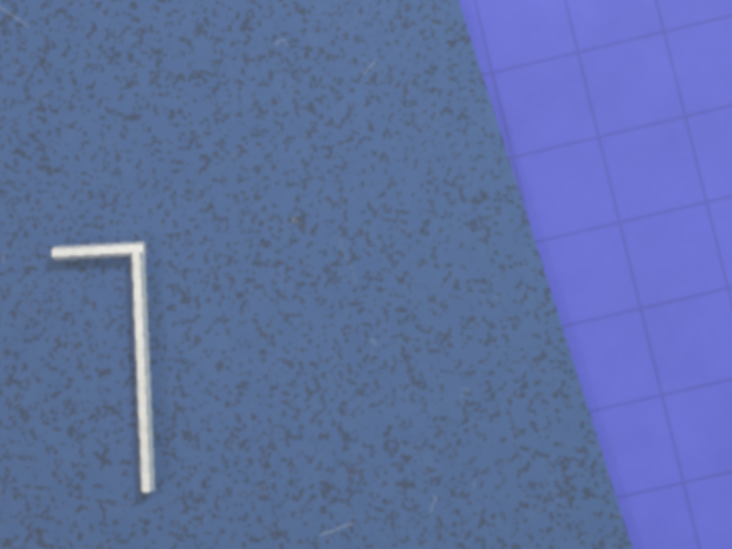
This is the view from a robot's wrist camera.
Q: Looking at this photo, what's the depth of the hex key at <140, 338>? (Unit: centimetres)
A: 21.1 centimetres
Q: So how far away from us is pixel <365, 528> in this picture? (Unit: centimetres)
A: 21.0 centimetres
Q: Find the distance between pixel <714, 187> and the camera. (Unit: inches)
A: 8.3 inches
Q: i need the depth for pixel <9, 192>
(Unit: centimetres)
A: 21.7 centimetres
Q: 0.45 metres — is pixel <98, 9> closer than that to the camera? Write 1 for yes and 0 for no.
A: 1
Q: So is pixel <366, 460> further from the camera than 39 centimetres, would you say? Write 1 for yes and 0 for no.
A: 0
